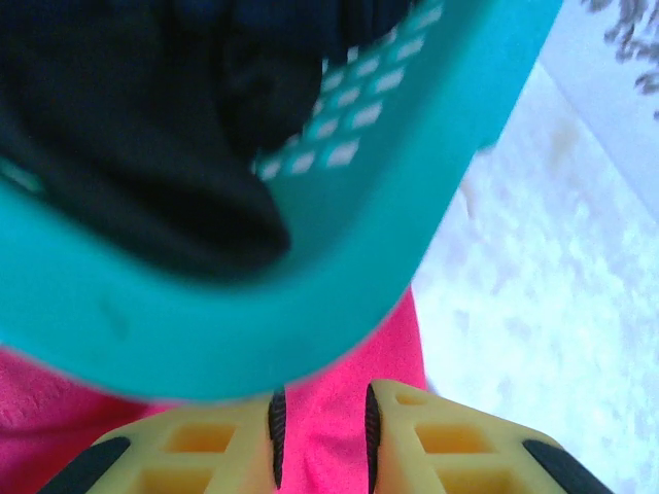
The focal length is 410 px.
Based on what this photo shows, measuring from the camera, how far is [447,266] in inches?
8.05

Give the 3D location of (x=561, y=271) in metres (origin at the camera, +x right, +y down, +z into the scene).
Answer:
(0.145, 0.013, 0.245)

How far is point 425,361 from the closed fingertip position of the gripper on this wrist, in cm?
11.3

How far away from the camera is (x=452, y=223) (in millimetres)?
208

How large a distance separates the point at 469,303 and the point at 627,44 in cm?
16.8

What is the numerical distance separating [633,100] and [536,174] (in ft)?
0.241

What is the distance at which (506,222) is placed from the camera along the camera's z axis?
226mm

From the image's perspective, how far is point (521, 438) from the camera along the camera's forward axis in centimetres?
6.5

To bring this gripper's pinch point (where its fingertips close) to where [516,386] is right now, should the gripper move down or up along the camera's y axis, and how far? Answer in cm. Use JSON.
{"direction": "down", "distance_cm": 4.0}

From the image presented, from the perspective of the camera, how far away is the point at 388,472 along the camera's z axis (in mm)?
69

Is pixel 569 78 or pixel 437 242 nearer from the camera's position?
pixel 437 242

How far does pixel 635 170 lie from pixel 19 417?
0.355 metres

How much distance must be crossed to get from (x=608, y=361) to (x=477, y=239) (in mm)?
136

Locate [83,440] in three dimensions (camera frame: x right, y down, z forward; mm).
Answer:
(-68, 55, 115)

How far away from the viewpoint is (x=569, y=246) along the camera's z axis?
0.820 ft

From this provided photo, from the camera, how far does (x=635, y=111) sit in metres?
0.245

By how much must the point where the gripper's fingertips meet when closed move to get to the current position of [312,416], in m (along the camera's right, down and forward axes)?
(-0.005, 0.027, 0.056)

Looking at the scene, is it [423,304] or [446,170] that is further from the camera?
[423,304]

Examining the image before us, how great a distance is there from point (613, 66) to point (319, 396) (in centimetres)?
24.7

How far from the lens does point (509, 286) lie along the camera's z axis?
0.733ft

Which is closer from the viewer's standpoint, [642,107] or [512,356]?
[512,356]

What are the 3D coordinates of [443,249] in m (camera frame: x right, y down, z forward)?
(0.061, 0.000, 0.204)

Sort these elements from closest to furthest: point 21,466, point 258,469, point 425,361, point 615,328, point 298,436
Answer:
point 258,469, point 21,466, point 298,436, point 425,361, point 615,328

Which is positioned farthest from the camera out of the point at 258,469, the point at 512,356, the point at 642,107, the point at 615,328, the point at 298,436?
the point at 615,328

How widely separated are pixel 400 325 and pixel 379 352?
0.046 ft

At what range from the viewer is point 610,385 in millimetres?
258

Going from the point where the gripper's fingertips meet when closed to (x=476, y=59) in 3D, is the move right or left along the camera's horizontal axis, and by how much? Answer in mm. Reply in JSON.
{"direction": "right", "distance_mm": 27}
